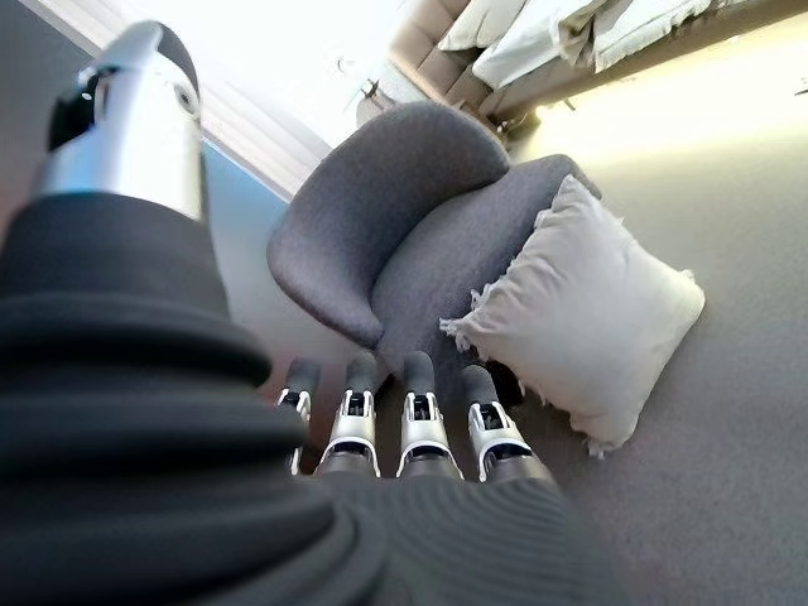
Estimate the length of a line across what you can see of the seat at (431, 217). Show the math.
Physical size ~ 65.2 cm
Edges: (351, 337), (488, 134)
Size in pixels = sqrt((488 - 351)**2 + (337 - 134)**2) = 245 px
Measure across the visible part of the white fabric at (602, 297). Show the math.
Physical size ~ 35.4 cm
Edges: (529, 386), (643, 248)
Size in pixels = sqrt((643 - 529)**2 + (386 - 248)**2) = 179 px
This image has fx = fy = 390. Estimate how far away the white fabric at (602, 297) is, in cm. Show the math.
Depth = focal length * physical size / size in pixels = 390 * 35.4 / 179 = 77.1 cm
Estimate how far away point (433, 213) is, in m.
1.320
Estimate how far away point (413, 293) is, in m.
1.007
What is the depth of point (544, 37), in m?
1.759
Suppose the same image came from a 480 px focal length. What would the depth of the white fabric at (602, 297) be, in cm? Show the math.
Depth = focal length * physical size / size in pixels = 480 * 35.4 / 179 = 94.9 cm
